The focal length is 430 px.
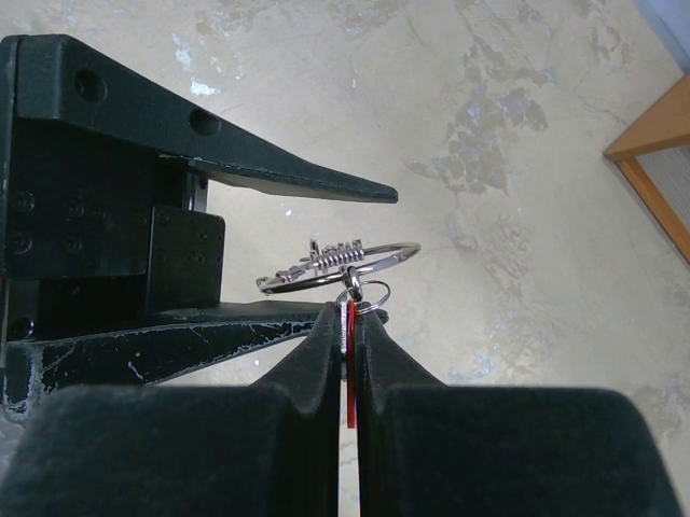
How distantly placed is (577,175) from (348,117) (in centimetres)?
27.7

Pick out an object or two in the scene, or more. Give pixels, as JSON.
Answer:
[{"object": "red key", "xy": [350, 373]}]

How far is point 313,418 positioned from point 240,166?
0.362 ft

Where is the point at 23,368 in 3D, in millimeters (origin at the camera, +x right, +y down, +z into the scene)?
(-84, 27, 107)

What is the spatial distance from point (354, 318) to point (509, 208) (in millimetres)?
414

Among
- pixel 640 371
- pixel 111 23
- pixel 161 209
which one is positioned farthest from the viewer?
pixel 640 371

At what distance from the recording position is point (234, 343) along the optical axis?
0.14 m

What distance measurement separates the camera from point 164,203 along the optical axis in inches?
6.22

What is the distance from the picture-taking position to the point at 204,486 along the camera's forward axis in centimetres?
3.0

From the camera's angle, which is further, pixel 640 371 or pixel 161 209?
pixel 640 371

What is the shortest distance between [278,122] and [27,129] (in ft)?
1.20

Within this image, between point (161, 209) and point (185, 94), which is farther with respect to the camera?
point (185, 94)

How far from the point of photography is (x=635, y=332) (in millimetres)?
514

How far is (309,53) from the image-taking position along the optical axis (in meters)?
0.45

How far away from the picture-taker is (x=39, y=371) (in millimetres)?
105

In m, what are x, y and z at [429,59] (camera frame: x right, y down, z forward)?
(0.086, -0.228, 0.468)

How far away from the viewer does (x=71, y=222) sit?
0.386ft

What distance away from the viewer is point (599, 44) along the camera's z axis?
0.49m
